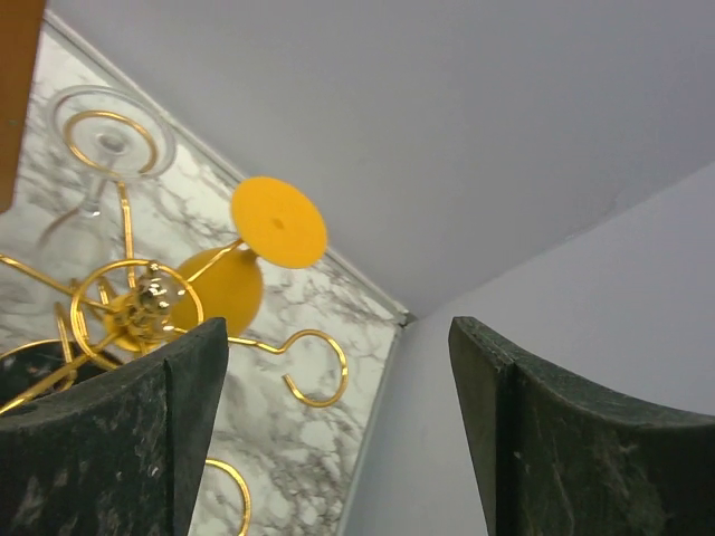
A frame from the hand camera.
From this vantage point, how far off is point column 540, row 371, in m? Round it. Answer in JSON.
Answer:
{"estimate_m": 0.09}
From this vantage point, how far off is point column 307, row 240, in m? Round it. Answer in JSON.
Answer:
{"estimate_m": 0.32}
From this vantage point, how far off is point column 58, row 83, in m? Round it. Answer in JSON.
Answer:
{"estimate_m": 0.59}
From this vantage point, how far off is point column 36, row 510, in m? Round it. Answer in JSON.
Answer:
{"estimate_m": 0.06}
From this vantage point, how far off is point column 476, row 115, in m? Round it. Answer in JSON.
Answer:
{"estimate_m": 0.57}
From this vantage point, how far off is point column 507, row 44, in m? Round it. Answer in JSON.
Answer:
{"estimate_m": 0.50}
